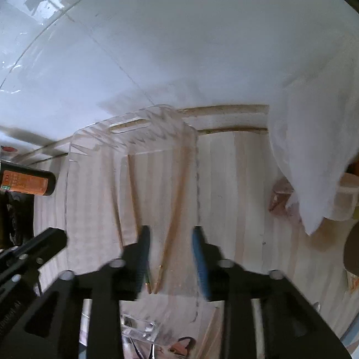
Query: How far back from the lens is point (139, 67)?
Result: 14.0 cm
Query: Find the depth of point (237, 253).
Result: 21.7 cm
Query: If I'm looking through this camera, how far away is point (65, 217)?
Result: 31.9 cm
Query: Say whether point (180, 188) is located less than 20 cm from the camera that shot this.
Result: no
